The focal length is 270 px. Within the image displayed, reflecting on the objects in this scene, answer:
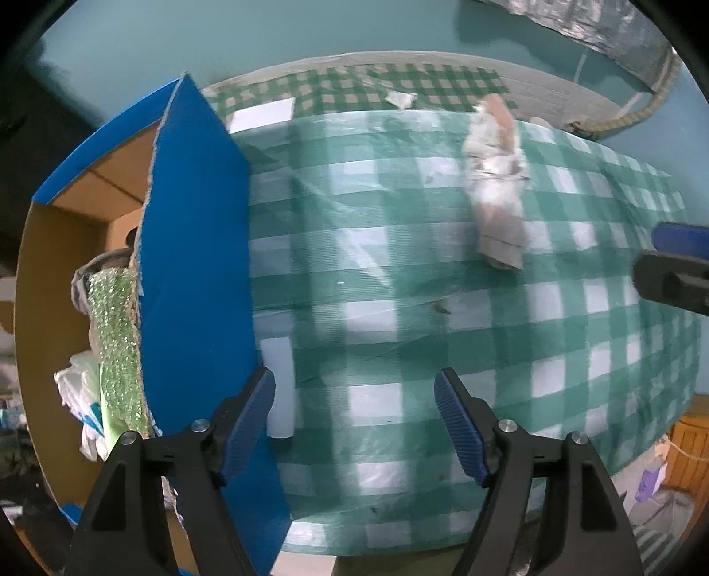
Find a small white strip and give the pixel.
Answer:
[279, 386]

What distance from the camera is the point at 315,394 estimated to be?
0.175 meters

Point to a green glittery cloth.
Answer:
(118, 337)

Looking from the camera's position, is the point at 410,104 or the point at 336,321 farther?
the point at 410,104

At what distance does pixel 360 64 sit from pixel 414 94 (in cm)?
19.3

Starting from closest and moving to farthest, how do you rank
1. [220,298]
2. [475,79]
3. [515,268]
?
[220,298]
[515,268]
[475,79]

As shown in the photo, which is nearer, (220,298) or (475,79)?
(220,298)

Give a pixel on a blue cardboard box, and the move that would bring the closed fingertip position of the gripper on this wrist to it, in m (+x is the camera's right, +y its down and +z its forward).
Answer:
[195, 248], offset (-0.080, -0.060, -0.010)

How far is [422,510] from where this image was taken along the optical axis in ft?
0.521

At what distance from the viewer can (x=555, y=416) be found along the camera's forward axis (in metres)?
0.161

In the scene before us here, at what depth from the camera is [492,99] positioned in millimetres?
133

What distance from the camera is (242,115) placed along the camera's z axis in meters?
0.602

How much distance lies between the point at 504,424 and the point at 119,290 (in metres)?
0.207

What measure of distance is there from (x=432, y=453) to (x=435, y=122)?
26.8 cm

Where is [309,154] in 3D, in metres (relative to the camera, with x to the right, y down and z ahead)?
(-0.035, -0.117, 0.197)

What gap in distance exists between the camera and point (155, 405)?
7.5 centimetres

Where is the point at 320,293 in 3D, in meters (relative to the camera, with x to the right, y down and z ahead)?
(-0.022, -0.004, 0.184)

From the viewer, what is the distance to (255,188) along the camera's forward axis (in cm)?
19.7

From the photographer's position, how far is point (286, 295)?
185mm

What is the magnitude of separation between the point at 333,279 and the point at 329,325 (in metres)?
0.031
